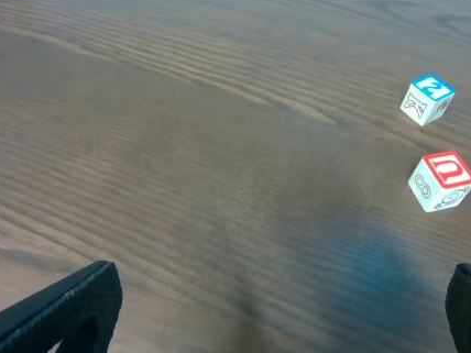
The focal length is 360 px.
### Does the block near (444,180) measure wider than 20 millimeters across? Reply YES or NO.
YES.

